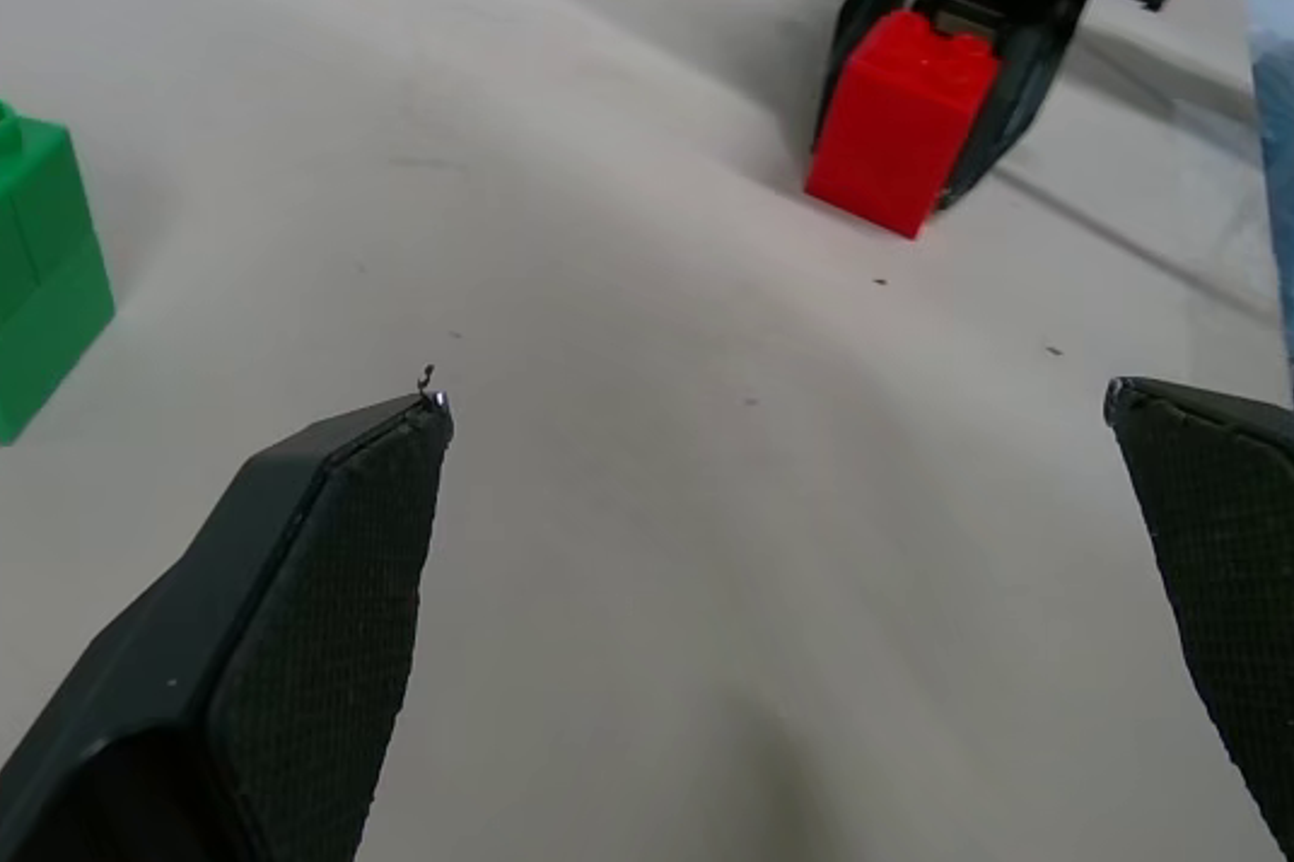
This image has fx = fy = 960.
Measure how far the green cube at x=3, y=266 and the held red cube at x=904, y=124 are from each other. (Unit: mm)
181 mm
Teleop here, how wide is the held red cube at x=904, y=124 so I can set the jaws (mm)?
34 mm
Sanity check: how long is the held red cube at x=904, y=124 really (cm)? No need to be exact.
5 cm
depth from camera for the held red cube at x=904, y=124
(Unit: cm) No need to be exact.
23 cm
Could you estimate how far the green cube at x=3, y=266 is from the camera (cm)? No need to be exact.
14 cm
